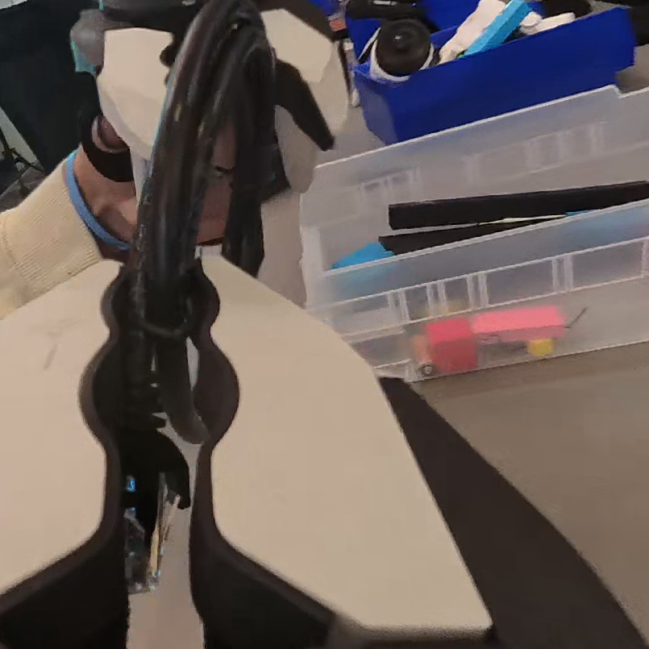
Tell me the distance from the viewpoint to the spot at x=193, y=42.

10.9 cm

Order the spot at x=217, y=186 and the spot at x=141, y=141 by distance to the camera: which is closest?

the spot at x=141, y=141

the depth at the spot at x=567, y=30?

86.4 cm

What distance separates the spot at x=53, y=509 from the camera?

6.9 cm

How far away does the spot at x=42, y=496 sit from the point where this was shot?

7.0 cm

